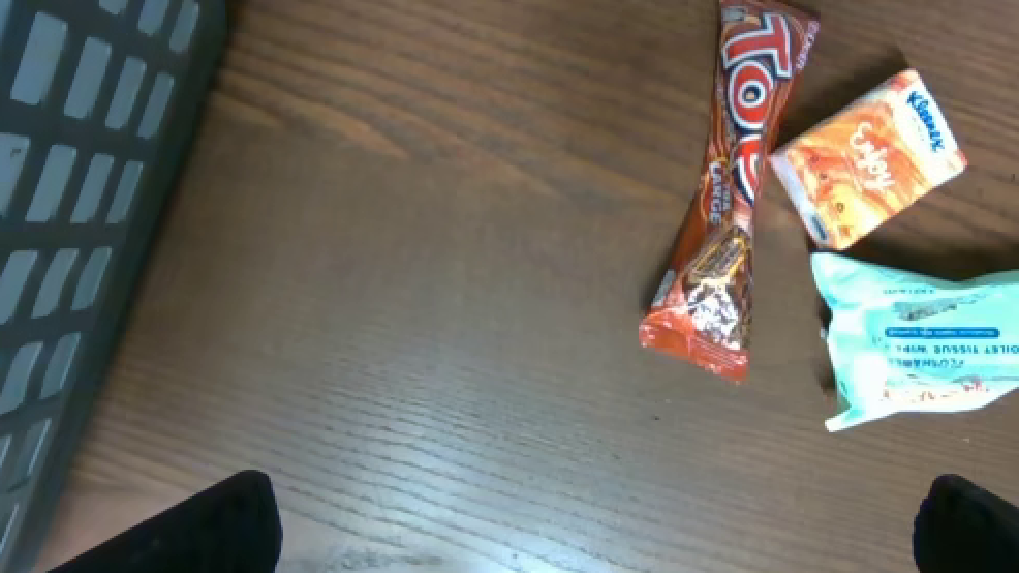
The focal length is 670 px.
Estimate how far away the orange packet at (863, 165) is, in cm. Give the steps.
Actual size ≈ 7.5 cm
Edges: (796, 208), (941, 117)
Size in the image = √((941 - 796)² + (208 - 117)²) = 171 px
Distance = focal length · actual size / size in the image = 670 · 7.5 / 171 = 29.4 cm
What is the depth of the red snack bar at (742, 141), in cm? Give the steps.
Actual size ≈ 16.9 cm
Edges: (690, 361), (775, 3)
Size in the image = √((775 - 690)² + (361 - 3)²) = 368 px
Distance = focal length · actual size / size in the image = 670 · 16.9 / 368 = 30.8 cm
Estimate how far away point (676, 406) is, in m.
0.325
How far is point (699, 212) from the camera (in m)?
0.316
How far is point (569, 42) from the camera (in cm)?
32.0
